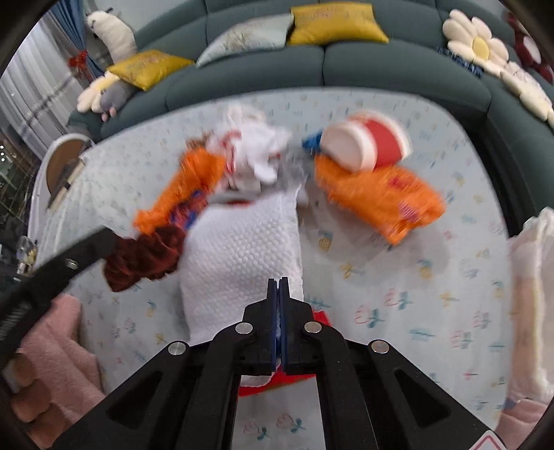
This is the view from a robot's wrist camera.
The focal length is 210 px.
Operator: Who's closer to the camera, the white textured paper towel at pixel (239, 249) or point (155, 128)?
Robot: The white textured paper towel at pixel (239, 249).
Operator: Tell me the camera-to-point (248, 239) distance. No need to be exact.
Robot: ~14 centimetres.
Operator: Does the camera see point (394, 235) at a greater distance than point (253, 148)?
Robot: No.
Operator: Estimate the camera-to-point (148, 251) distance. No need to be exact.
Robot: ~12 centimetres.
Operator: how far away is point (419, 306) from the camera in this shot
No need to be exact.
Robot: ~14 centimetres.
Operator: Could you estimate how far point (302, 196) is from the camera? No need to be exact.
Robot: ~21 centimetres.
